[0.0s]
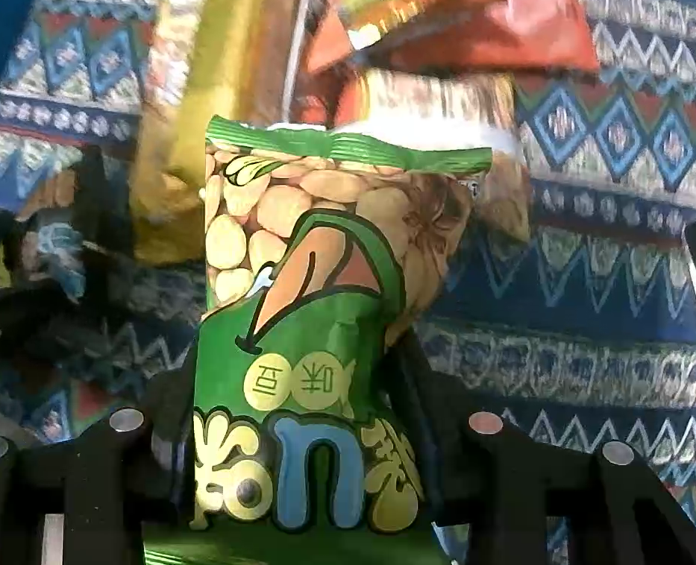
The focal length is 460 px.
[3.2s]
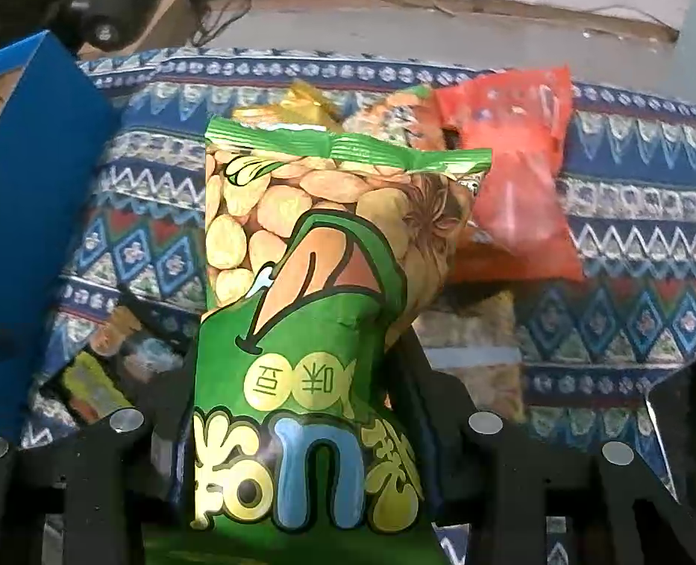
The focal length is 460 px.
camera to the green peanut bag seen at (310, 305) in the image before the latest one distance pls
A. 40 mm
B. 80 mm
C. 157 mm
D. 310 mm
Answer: B. 80 mm
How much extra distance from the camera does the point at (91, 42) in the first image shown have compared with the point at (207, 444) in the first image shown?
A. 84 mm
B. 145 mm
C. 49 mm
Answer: B. 145 mm
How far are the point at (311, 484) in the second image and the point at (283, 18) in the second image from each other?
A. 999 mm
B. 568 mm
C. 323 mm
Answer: A. 999 mm
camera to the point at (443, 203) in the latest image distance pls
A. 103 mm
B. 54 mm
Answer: A. 103 mm
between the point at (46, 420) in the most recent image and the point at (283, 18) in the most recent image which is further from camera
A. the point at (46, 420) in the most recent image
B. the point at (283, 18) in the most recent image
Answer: B. the point at (283, 18) in the most recent image
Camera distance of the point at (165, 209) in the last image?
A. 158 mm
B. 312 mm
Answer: B. 312 mm
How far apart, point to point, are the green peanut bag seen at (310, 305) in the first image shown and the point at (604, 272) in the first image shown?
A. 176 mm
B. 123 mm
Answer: A. 176 mm
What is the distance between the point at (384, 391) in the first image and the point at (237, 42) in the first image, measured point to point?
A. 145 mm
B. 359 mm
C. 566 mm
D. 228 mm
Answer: A. 145 mm
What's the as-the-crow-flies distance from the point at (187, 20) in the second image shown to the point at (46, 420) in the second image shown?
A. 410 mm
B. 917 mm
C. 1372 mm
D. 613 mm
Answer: B. 917 mm
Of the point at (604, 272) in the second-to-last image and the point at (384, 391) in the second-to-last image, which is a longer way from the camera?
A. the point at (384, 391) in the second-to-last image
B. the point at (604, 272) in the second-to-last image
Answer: B. the point at (604, 272) in the second-to-last image
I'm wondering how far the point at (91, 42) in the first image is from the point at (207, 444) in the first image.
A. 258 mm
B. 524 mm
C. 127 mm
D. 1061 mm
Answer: A. 258 mm
